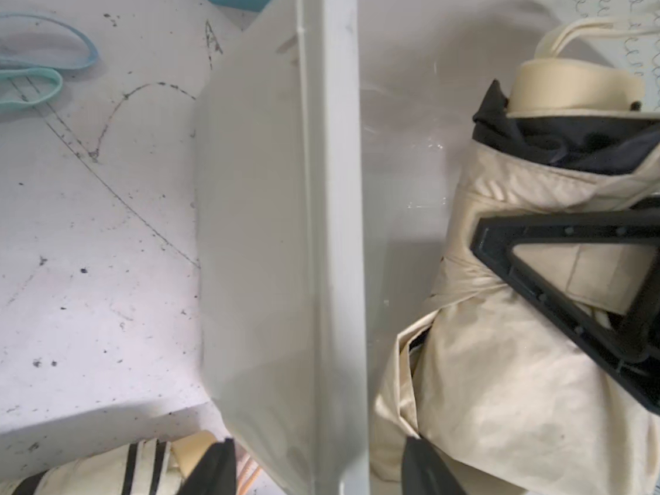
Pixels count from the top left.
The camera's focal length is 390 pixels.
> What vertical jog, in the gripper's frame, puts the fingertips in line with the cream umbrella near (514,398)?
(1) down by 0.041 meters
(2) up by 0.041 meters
1
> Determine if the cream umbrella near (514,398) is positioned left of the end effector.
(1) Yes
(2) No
2
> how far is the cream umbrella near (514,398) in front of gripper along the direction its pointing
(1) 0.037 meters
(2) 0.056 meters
2
